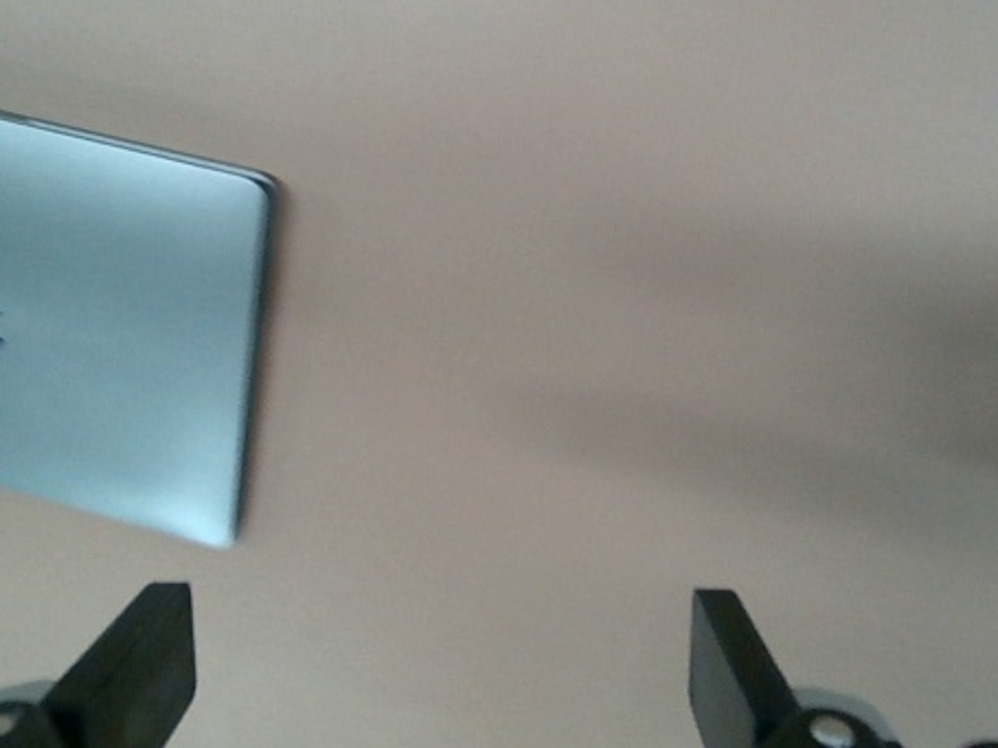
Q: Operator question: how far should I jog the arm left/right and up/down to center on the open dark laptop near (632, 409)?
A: Not in frame
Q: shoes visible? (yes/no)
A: No
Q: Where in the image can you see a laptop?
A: (20, 319)
